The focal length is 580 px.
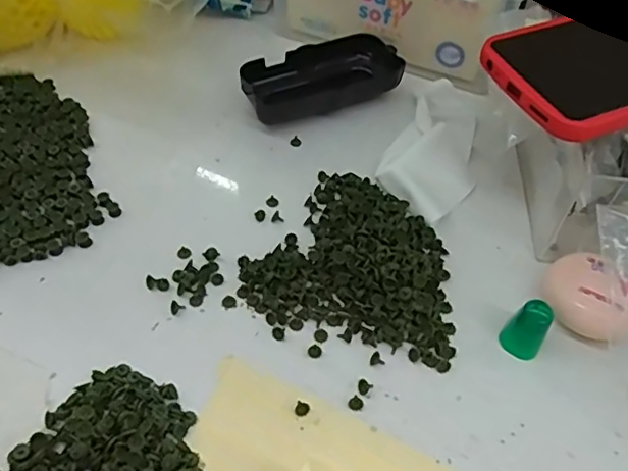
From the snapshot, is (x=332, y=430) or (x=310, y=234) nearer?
(x=332, y=430)

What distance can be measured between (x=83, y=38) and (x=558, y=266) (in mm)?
353

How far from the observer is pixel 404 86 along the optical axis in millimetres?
413

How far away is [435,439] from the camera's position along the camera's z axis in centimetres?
26.5

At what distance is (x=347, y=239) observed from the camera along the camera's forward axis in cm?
31.7

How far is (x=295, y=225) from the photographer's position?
1.105ft

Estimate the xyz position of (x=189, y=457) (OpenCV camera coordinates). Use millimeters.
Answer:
(-54, 96, 251)

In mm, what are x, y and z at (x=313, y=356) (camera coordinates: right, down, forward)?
(0, 60, 288)

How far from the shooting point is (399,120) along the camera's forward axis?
0.39 metres

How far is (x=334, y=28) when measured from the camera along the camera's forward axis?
0.43m

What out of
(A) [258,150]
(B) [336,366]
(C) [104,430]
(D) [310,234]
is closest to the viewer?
(C) [104,430]

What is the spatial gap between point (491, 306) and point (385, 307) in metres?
0.06

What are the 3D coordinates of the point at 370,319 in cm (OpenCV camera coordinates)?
(2.9, 4.3, 29.8)

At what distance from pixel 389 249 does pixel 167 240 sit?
0.409 ft

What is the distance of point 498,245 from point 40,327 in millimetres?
253

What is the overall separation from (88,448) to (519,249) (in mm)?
249

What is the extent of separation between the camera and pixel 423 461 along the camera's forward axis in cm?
25.9

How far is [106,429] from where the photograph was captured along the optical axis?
0.826ft

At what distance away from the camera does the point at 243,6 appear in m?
0.46

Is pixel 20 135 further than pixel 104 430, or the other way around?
pixel 20 135

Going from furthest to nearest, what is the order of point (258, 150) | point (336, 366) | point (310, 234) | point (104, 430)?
point (258, 150) > point (310, 234) > point (336, 366) > point (104, 430)

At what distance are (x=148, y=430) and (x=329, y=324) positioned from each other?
0.331 ft
